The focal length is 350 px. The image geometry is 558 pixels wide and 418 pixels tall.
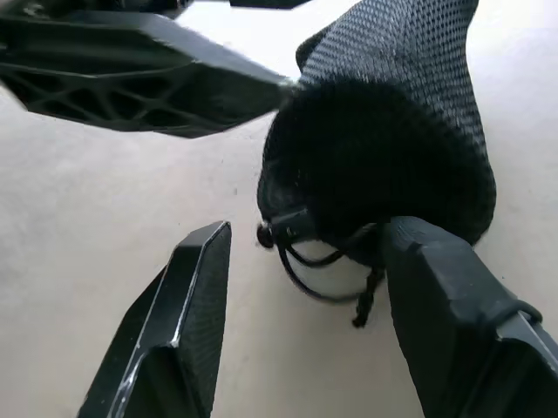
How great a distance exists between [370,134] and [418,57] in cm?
2.8

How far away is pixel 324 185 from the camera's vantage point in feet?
0.348

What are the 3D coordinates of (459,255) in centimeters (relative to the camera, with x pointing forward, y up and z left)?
(6.8, -1.0, -3.7)

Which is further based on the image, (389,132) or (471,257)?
(389,132)

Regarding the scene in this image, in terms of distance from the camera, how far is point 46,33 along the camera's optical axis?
0.084m

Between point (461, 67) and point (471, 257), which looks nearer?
point (471, 257)

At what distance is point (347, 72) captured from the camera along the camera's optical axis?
0.096 meters

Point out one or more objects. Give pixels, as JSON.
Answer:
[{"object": "thin cord", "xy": [323, 262]}]

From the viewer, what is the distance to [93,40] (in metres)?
0.082

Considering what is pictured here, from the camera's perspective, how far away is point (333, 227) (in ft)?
0.358

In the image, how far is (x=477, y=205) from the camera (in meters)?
0.097

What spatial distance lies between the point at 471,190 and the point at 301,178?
48 mm

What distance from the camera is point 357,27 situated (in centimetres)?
11.2

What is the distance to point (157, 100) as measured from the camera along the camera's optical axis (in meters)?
0.087

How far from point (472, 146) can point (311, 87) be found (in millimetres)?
47

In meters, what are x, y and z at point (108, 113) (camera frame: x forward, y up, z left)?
(0.095, 0.026, 0.047)

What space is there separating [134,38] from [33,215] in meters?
0.194
